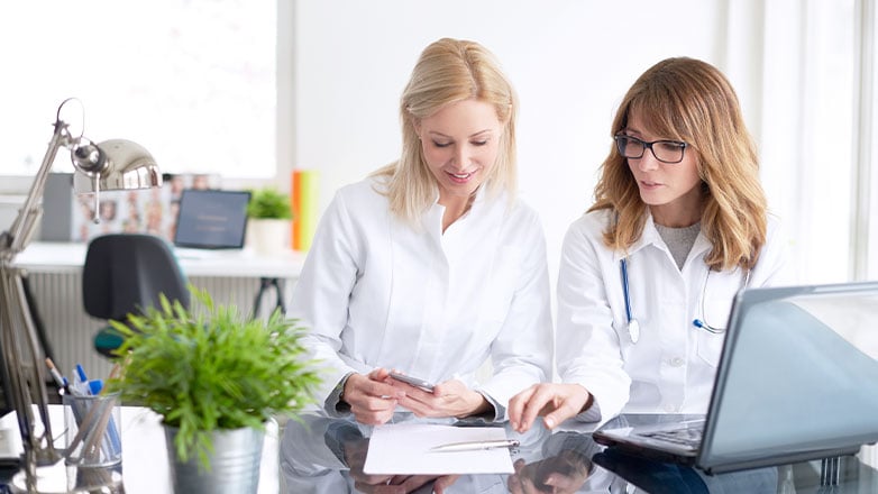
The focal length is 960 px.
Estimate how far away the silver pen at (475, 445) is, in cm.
139.1
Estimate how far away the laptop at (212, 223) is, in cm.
404.7
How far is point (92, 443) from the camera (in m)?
1.26
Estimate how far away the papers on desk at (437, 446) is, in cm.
136.1
